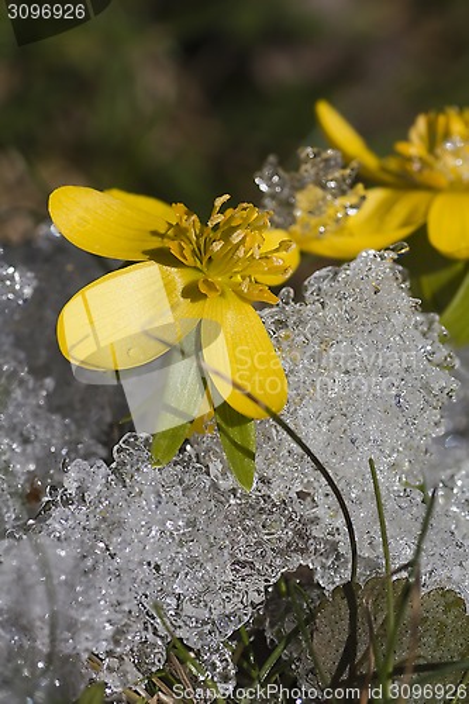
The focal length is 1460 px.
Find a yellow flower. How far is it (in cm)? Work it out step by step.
Location: (176, 287)
Endpoints: (52, 220), (283, 375)
Size in the image = √((283 − 52)² + (375 − 220)²) = 278 px
Actual size ≈ 3.0 cm
Depth = focal length × actual size / size in the image = 1460 × 3.0 / 278 = 15.8 cm
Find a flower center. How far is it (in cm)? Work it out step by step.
Location: (227, 249)
Endpoints: (171, 225), (286, 275)
Size in the image = √((286 − 171)² + (275 − 225)²) = 125 px
Actual size ≈ 1.4 cm
Depth = focal length × actual size / size in the image = 1460 × 1.4 / 125 = 16.4 cm
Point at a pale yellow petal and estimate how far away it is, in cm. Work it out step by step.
Location: (128, 317)
Endpoints: (59, 345), (190, 287)
Size in the image = √((190 − 59)² + (345 − 287)²) = 143 px
Actual size ≈ 1.5 cm
Depth = focal length × actual size / size in the image = 1460 × 1.5 / 143 = 15.3 cm
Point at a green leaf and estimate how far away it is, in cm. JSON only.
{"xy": [237, 442], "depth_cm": 15.0}
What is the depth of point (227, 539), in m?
0.152
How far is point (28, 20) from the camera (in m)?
0.190
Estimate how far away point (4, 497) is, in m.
0.157
